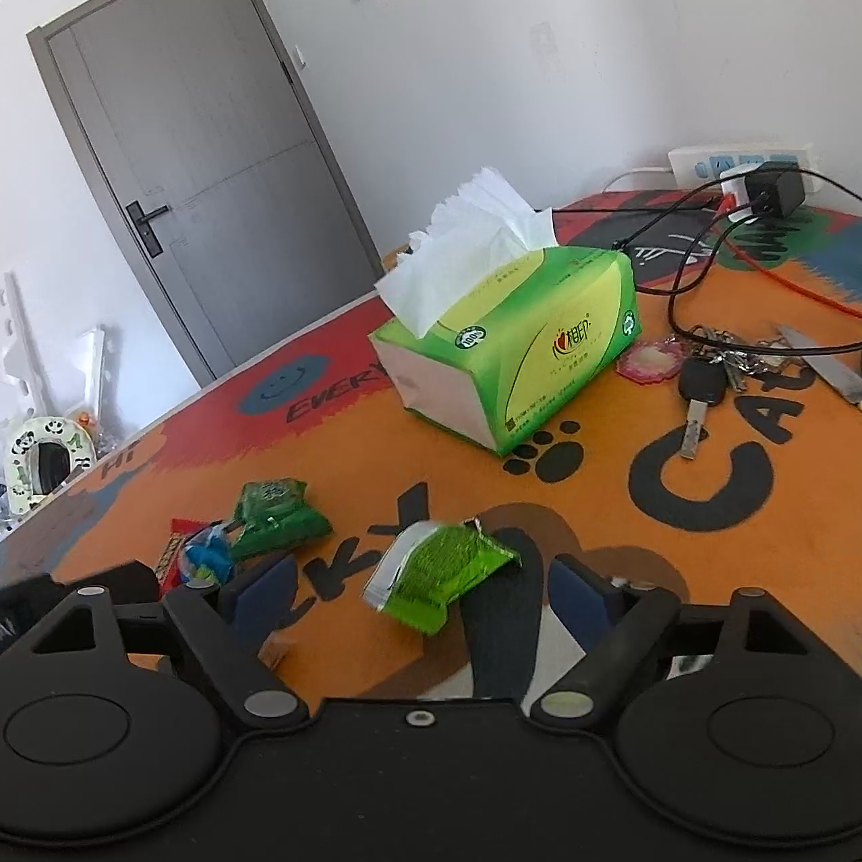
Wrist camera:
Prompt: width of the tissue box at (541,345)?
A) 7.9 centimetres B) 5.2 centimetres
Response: A)

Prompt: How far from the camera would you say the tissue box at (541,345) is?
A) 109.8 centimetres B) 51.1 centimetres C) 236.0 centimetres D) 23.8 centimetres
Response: D)

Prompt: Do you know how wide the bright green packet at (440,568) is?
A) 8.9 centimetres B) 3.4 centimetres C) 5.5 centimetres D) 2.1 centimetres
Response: B)

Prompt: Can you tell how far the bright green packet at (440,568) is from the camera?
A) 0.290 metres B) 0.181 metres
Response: B)

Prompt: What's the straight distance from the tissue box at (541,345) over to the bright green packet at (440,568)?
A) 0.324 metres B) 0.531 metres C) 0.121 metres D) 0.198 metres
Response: C)

